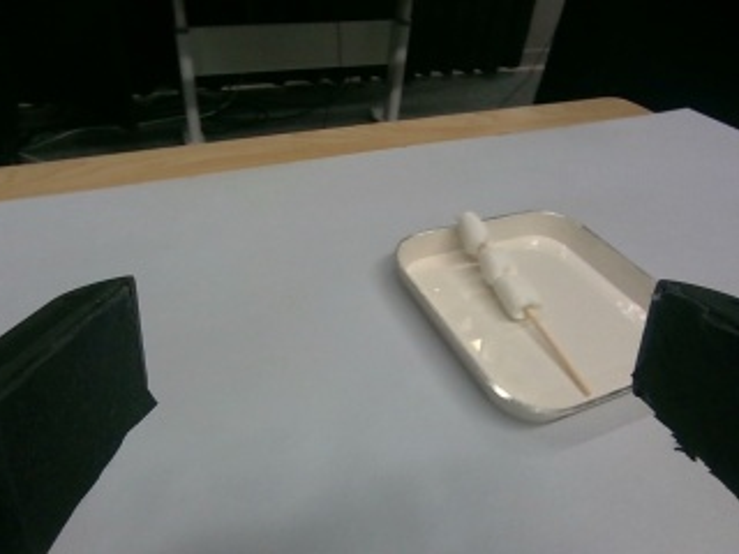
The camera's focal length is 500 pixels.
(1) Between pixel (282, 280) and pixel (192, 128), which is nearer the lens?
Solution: Pixel (282, 280)
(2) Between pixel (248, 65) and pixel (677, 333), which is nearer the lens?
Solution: Pixel (677, 333)
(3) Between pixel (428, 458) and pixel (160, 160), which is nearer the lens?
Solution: Pixel (428, 458)
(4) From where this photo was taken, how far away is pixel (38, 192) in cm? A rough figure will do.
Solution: 40 cm
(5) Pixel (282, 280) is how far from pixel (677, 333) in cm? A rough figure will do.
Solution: 26 cm
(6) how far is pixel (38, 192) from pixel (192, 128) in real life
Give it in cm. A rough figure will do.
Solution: 141 cm
